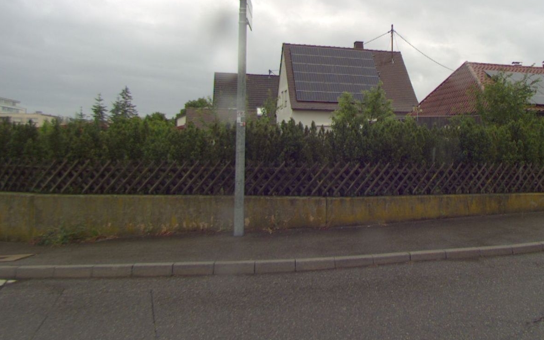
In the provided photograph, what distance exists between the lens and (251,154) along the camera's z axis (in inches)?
336

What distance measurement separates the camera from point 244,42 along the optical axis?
738cm

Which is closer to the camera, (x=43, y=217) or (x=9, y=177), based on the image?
(x=43, y=217)

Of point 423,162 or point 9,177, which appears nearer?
point 423,162

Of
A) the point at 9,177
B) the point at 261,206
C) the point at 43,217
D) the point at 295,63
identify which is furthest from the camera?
the point at 295,63

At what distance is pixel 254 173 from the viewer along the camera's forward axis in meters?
8.04

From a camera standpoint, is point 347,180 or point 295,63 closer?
point 347,180

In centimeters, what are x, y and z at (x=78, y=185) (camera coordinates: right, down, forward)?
(-334, 24, 859)

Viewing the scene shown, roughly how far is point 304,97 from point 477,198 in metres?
22.6

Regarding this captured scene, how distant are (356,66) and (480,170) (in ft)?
83.5

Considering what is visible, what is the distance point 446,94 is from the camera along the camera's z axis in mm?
21326

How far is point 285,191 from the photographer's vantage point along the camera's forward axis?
7.95 m

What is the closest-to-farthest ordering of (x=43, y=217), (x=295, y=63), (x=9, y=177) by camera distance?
(x=43, y=217) → (x=9, y=177) → (x=295, y=63)

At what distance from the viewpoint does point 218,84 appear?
52.5 metres

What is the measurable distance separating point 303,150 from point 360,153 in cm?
101

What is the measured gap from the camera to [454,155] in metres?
8.46

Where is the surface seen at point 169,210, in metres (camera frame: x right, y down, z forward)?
(-1.70, 0.65, 8.14)

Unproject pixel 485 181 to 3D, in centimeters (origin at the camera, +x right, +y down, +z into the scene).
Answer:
(411, 22, 845)

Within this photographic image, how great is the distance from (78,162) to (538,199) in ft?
28.0

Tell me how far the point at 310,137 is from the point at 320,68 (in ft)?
81.6

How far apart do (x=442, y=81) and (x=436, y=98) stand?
3.04ft

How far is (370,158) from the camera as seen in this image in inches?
320

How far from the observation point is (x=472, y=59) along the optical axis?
20822 mm
